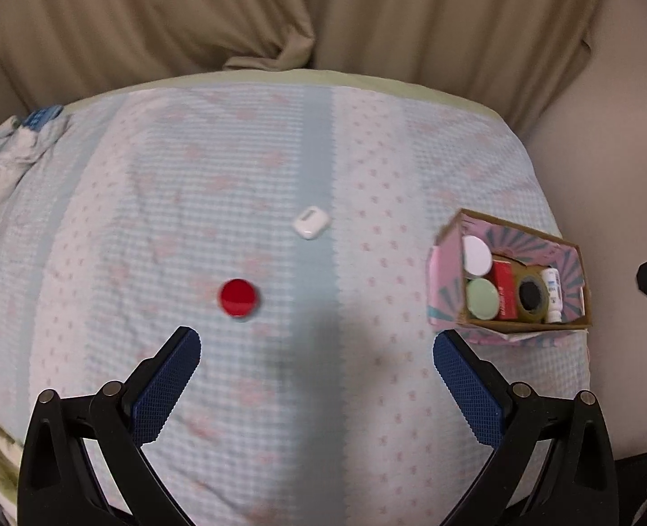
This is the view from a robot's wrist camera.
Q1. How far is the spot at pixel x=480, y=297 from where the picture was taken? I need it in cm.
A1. 36.9 centimeters

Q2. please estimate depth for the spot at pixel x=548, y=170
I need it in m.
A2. 0.727 meters

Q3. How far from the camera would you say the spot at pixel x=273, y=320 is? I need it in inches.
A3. 15.5 inches

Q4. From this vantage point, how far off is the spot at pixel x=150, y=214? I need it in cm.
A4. 44.4 centimeters

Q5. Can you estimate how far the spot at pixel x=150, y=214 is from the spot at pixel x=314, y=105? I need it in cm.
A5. 44.4 centimeters

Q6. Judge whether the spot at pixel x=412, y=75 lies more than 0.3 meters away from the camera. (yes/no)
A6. Yes

